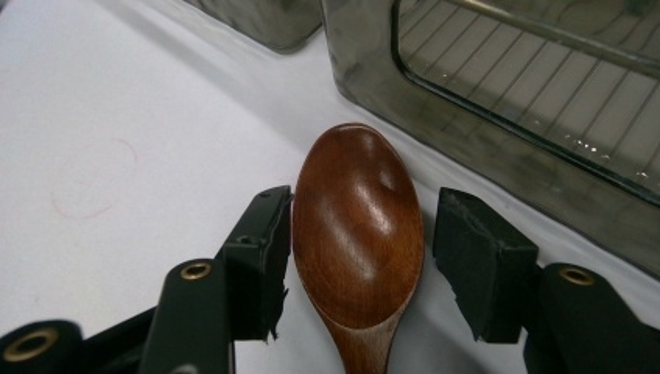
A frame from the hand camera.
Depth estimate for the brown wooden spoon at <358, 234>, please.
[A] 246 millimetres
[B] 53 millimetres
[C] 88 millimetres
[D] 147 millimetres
C
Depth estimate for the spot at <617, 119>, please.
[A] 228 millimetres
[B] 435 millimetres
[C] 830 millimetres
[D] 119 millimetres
D
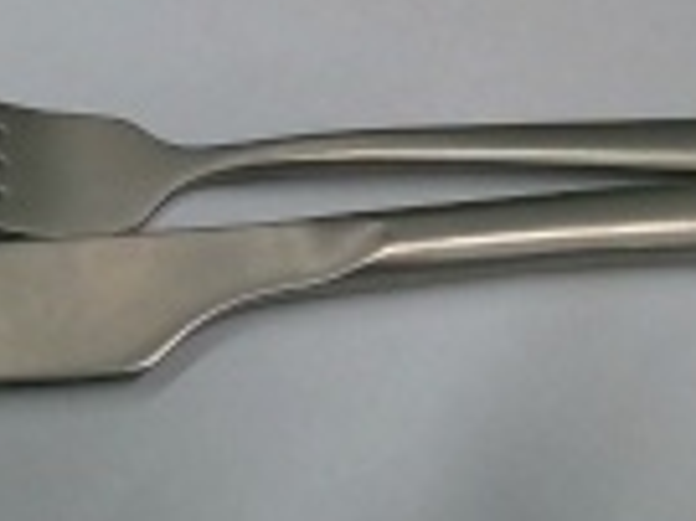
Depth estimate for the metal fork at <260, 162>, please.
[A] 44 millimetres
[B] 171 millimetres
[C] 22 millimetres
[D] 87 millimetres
B
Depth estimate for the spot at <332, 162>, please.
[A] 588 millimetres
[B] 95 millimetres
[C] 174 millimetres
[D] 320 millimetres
C
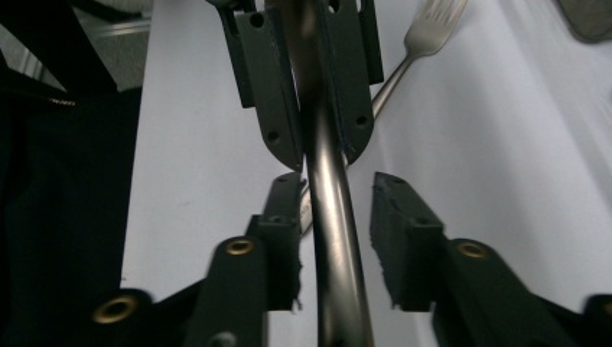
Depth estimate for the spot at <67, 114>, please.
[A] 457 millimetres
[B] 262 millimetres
B
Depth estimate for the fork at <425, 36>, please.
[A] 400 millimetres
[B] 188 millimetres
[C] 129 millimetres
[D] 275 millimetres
B
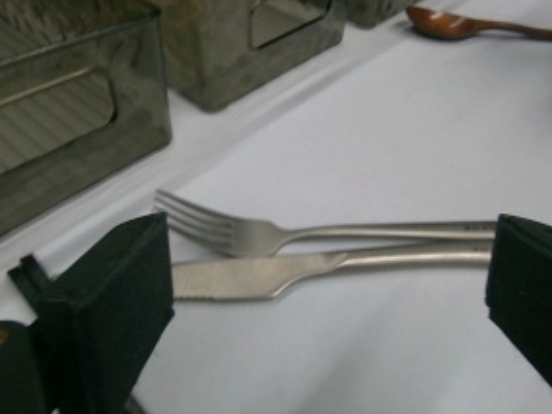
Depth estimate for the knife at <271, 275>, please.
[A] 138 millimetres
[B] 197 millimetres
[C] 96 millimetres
B
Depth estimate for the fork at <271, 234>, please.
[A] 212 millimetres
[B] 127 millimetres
A
